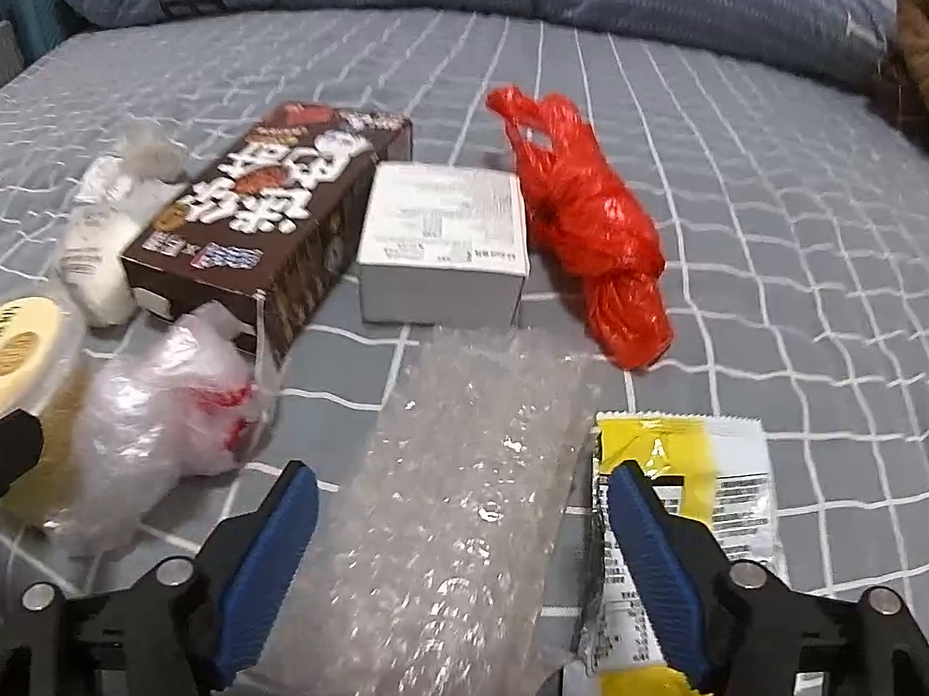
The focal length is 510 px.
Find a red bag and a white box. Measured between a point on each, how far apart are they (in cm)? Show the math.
Red bag: pixel (596, 235), depth ≈ 21.2 cm
White box: pixel (443, 241), depth ≈ 21.4 cm
Offset in the image plane ≈ 6.6 cm
Depth offset = 21.4 − 21.2 = 0.2 cm
Distance = √(offset in the image plane² + depth offset²) = √(6.6² + 0.2²) = 6.6 cm
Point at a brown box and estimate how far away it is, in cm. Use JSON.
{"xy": [281, 210], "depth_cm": 21.2}
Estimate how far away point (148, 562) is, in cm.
14.4
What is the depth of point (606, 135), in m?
0.376
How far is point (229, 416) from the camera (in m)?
0.161
